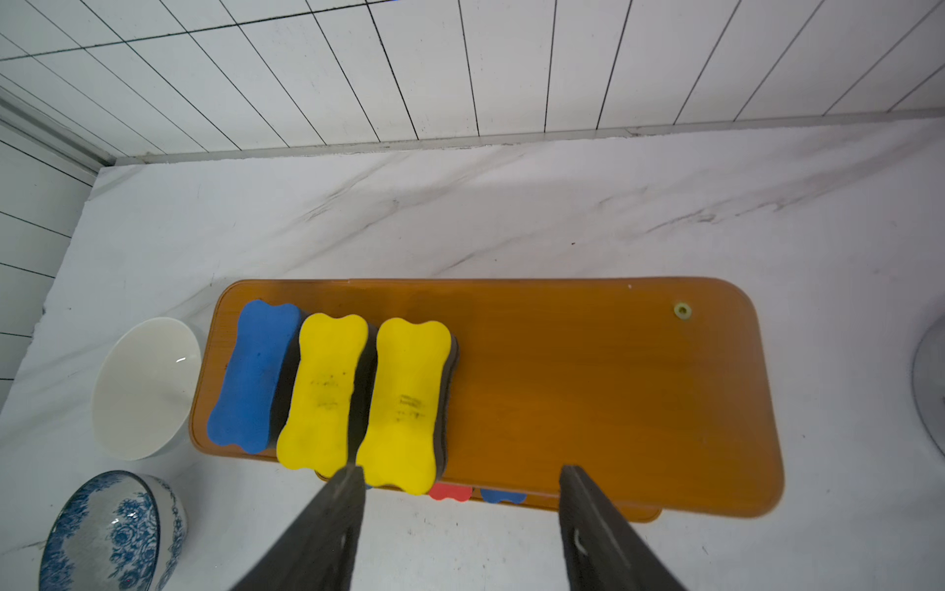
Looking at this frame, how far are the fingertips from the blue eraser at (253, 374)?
13.5 cm.
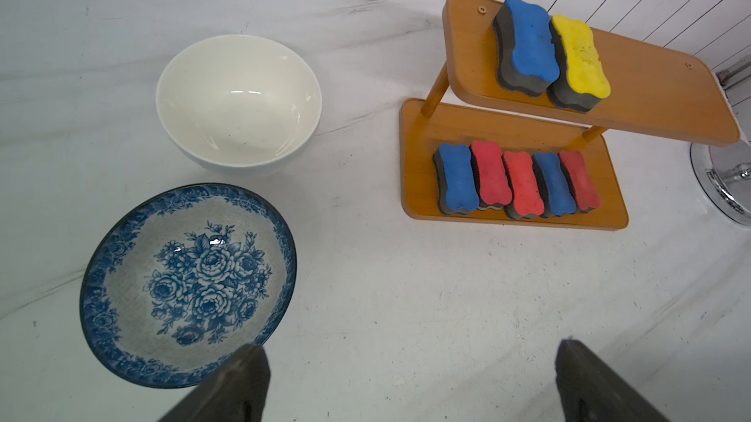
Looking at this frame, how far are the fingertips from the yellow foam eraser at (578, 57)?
22.5 cm.
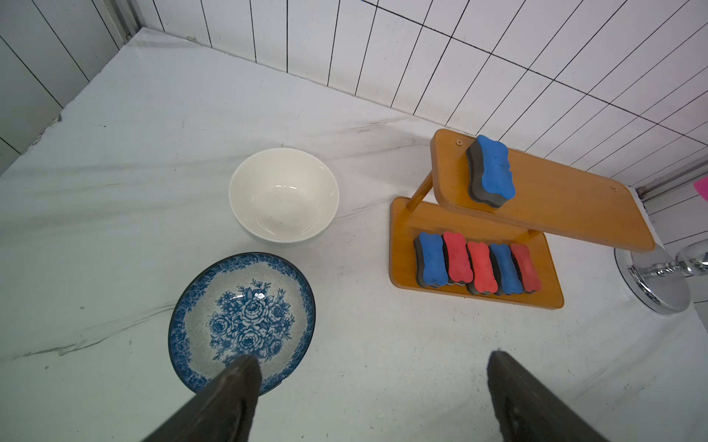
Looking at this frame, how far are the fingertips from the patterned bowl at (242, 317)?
21.6 cm.
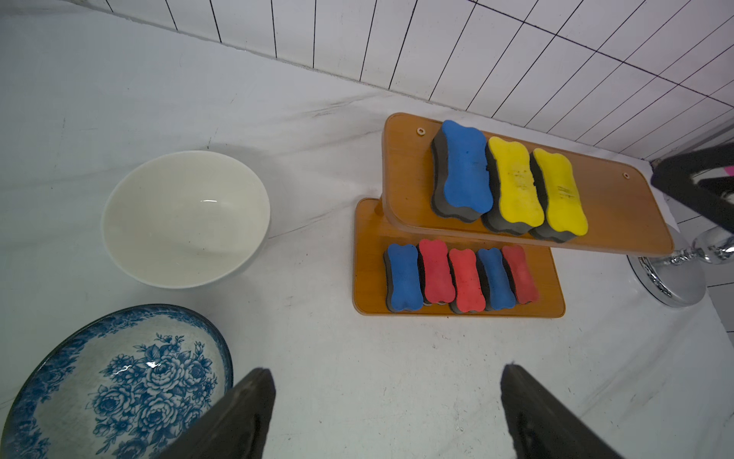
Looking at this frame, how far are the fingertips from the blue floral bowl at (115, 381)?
23.6 cm.
